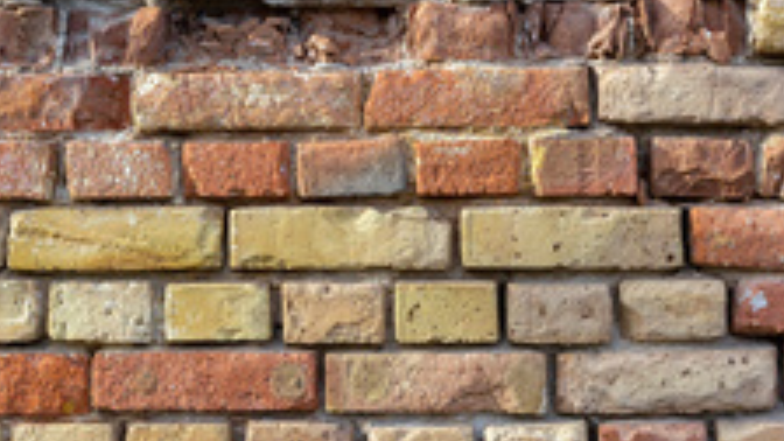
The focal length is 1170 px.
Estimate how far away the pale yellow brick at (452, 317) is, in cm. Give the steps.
Endpoints: (394, 312), (498, 312)
Real size ≈ 14.2 cm
Apparent size = 498 - 394 = 104 px
Depth = focal length * real size / apparent size = 1170 * 14.2 / 104 = 159.8 cm
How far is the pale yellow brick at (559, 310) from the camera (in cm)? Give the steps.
Endpoints: (506, 314), (613, 314)
Real size ≈ 14.5 cm
Apparent size = 613 - 506 = 107 px
Depth = focal length * real size / apparent size = 1170 * 14.5 / 107 = 158.6 cm
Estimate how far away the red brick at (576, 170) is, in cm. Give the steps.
Endpoints: (529, 166), (638, 166)
Real size ≈ 14.8 cm
Apparent size = 638 - 529 = 109 px
Depth = focal length * real size / apparent size = 1170 * 14.8 / 109 = 158.9 cm
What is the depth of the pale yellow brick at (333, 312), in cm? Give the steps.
Endpoints: (282, 313), (386, 312)
Real size ≈ 14.2 cm
Apparent size = sqrt((386 - 282)^2 + (313 - 312)^2) = 104 px
Depth = focal length * real size / apparent size = 1170 * 14.2 / 104 = 159.8 cm
